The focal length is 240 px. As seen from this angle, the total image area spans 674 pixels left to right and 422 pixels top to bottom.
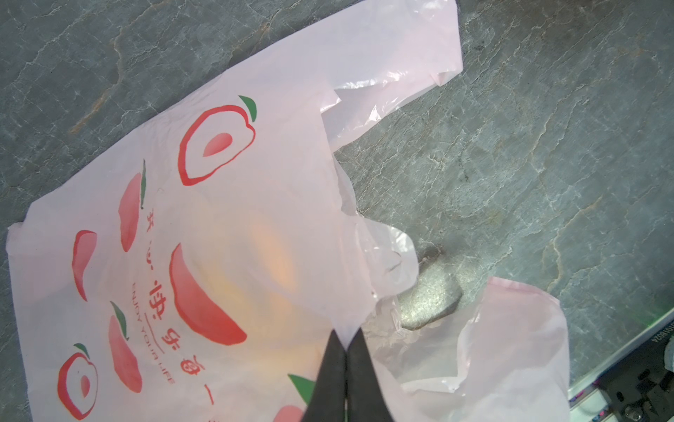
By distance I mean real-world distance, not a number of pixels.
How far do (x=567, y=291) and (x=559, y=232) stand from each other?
0.06 m

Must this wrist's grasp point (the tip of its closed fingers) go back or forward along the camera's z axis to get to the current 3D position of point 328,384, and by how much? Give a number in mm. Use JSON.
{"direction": "back", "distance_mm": 27}

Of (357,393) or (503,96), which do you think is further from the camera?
(503,96)

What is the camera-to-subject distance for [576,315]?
26.3 centimetres

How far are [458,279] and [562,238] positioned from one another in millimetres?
129

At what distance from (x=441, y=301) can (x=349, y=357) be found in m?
0.22

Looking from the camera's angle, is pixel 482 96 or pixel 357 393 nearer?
pixel 357 393

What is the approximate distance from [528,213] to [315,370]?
0.895 ft

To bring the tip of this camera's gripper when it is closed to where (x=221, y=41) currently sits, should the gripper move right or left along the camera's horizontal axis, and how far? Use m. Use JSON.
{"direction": "left", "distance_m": 0.134}

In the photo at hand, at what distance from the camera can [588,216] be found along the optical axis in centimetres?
27.1

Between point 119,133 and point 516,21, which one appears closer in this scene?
point 119,133

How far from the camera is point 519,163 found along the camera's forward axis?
27.2cm

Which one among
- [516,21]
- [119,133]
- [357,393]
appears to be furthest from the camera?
[516,21]

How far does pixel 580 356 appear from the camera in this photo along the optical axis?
25.9cm

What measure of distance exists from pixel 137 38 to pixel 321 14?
0.21 meters

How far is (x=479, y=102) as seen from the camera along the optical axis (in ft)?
0.90

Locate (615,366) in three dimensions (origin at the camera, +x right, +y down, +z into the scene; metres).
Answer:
(0.302, 0.162, 0.258)

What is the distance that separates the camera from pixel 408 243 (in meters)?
0.24

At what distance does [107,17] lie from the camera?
0.875ft

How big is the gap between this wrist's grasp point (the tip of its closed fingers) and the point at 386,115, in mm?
233

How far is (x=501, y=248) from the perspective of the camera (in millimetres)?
266

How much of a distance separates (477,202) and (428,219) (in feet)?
0.19

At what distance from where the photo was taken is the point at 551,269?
0.874 feet

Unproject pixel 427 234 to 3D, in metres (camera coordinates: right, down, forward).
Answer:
(0.099, 0.027, 0.265)

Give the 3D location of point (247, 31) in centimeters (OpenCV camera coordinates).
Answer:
(-10.5, -18.9, 27.0)

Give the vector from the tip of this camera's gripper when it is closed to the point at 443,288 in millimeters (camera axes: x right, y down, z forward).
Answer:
(116, 32, 168)

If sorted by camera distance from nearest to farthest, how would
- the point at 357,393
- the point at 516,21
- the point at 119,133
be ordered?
1. the point at 357,393
2. the point at 119,133
3. the point at 516,21
